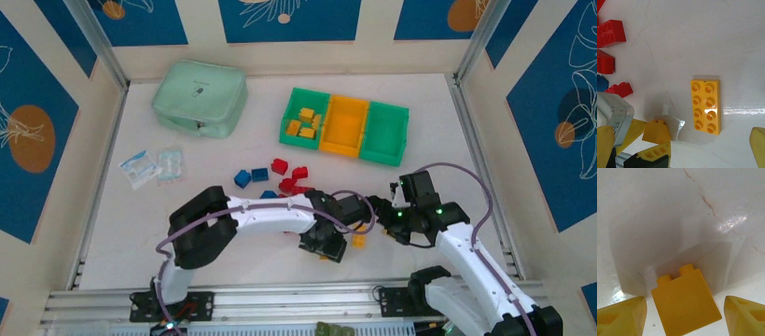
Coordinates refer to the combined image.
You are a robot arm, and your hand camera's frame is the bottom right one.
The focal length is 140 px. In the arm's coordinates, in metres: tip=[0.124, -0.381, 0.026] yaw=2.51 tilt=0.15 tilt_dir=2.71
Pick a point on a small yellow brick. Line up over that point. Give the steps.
Small yellow brick: at (683, 299)
Spot straight below the gripper: (685, 303)
Offset right in the picture: about -0.003 m
Offset up in the picture: about 0.015 m
Picture right, in the arm's axes = (cos(yaw), sin(yaw)) = (cos(2.51), sin(2.51)) = (-0.807, 0.590)
Picture up, in the arm's axes = (-sin(yaw), cos(yaw)) = (-0.590, -0.807)
Move = offset right * picture right + offset up * picture up = -0.003 * (-0.807, 0.590) + 0.015 * (-0.590, -0.807) = (-0.006, -0.014) m
Goal = tip + move = (0.124, -0.381) + (-0.006, -0.014) = (0.118, -0.395) m
Distance to move = sqrt((-0.006)^2 + (-0.014)^2) = 0.015 m
Lined up already (within 0.02 m)? 0.015 < 0.02, so yes
